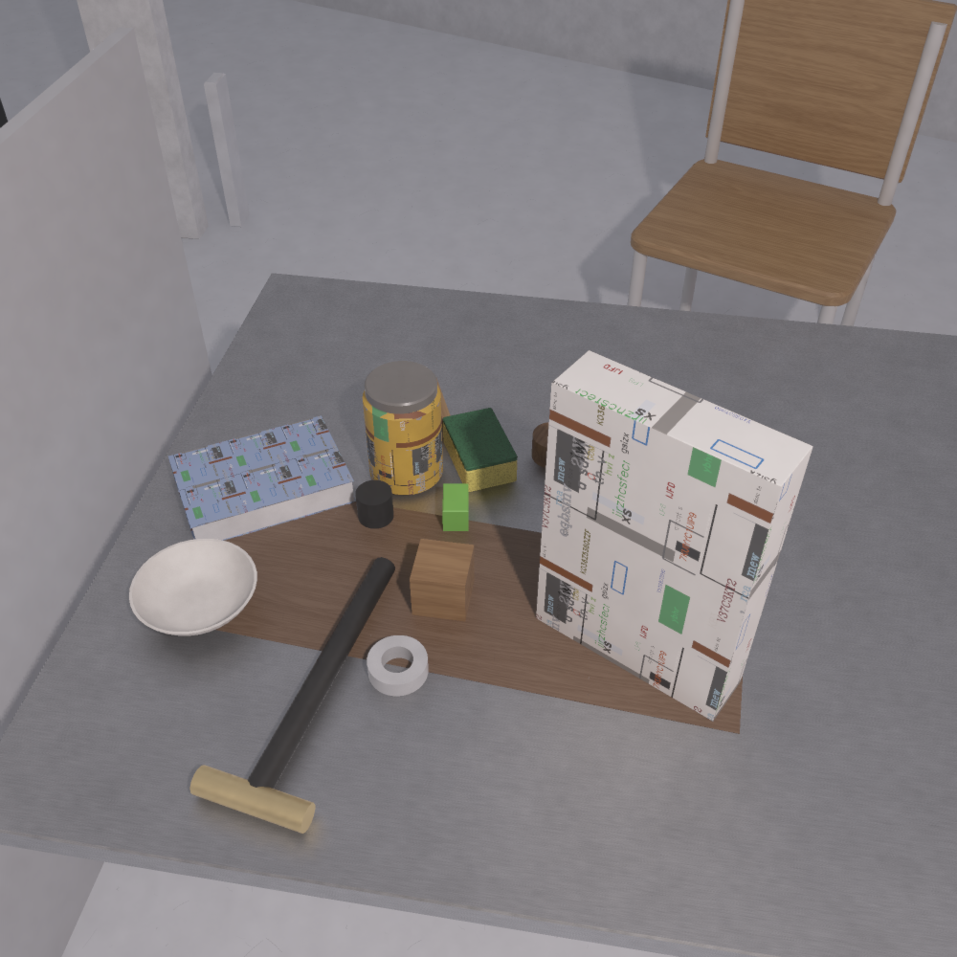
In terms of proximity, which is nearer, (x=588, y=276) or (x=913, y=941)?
(x=913, y=941)

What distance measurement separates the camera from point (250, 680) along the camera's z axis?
3.278ft

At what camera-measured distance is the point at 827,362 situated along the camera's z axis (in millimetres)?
1384

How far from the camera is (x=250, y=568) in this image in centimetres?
106.9

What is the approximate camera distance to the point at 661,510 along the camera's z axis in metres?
0.844

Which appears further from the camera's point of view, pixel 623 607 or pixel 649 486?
pixel 623 607

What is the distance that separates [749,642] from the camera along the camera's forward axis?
3.088 feet

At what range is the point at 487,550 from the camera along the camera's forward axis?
3.696 feet

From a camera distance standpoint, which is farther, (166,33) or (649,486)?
(166,33)

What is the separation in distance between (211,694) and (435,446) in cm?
37.1

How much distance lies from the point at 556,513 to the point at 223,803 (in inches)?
15.56

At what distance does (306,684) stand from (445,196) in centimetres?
233.6

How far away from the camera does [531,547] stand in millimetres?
1130

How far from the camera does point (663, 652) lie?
0.952m

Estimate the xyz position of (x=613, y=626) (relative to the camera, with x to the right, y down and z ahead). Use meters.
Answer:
(0.132, 0.144, 0.978)

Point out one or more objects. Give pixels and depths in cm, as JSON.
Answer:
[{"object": "box", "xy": [661, 527], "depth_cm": 85.6}]

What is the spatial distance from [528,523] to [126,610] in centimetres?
45.0

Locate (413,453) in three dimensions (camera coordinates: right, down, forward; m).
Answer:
(-0.074, -0.029, 1.141)
